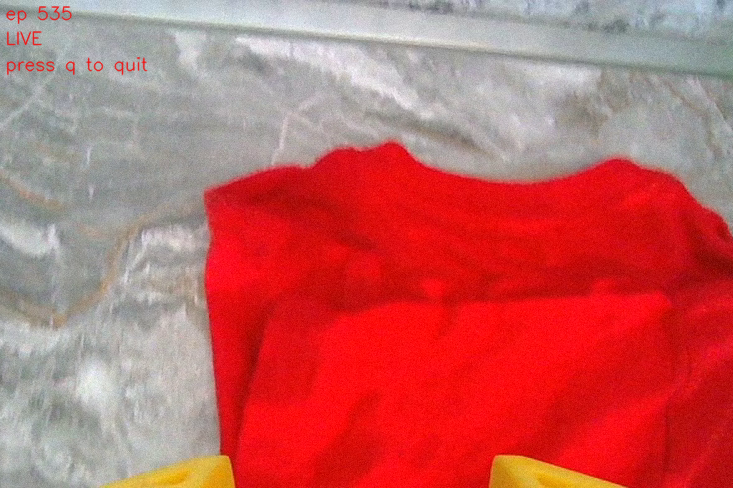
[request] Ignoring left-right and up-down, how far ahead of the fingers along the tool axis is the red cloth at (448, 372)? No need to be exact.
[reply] 4in
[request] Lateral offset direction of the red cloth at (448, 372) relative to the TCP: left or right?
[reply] right
